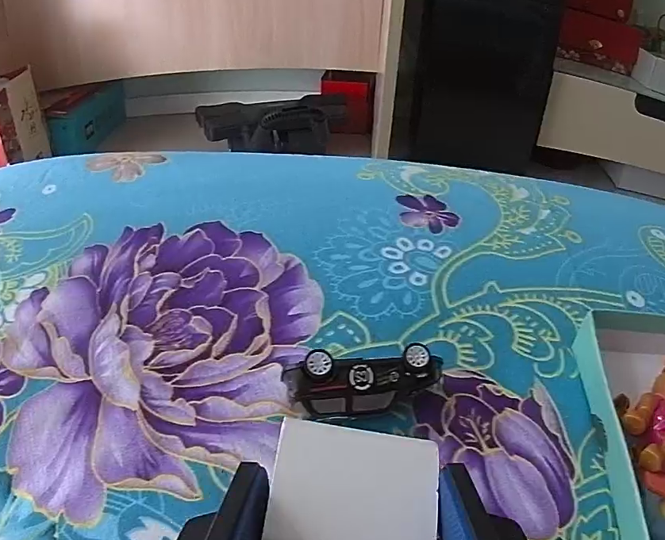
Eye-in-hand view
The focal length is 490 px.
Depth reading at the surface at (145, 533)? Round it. roughly 17 centimeters
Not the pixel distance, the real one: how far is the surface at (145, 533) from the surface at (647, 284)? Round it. roughly 35 centimeters
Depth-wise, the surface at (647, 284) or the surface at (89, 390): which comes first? the surface at (89, 390)
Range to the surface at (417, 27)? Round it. roughly 126 centimeters
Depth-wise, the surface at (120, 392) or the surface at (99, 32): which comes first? the surface at (120, 392)
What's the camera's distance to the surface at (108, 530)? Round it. roughly 16 centimeters
